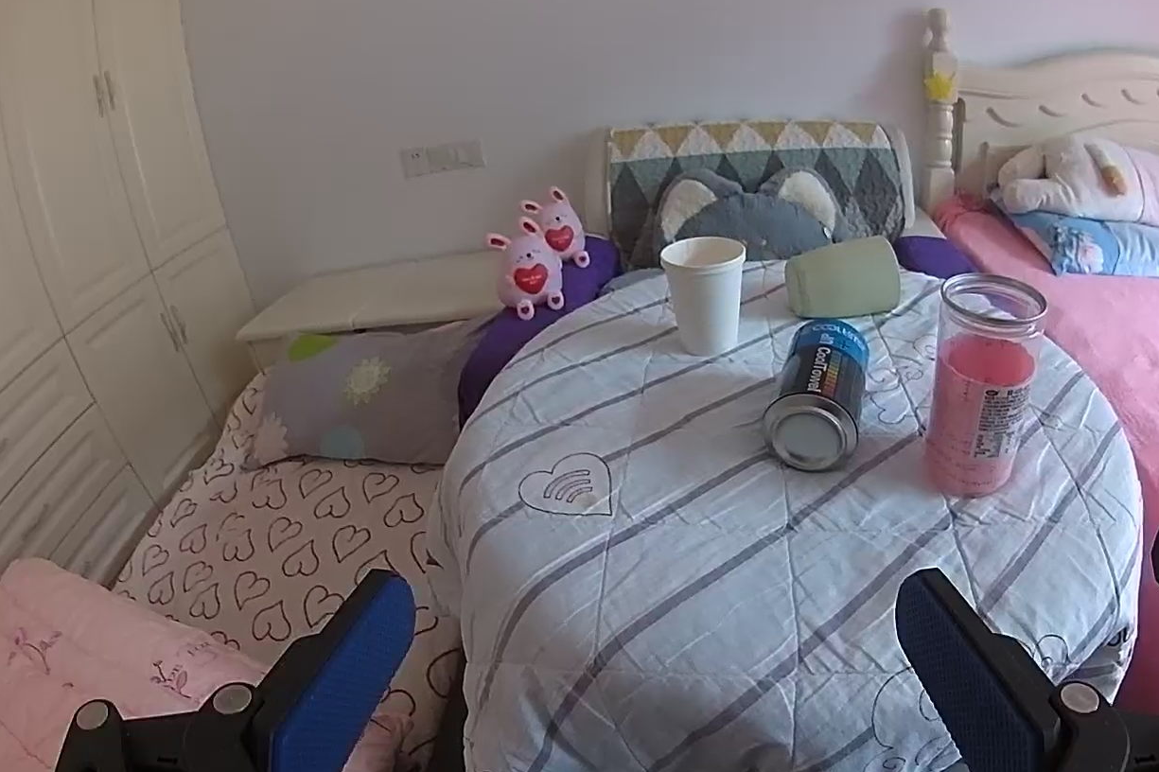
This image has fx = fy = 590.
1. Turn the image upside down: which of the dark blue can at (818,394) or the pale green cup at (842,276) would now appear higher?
The dark blue can
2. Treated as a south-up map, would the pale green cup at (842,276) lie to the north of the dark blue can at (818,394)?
No
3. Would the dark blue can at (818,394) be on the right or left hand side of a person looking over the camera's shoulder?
Right
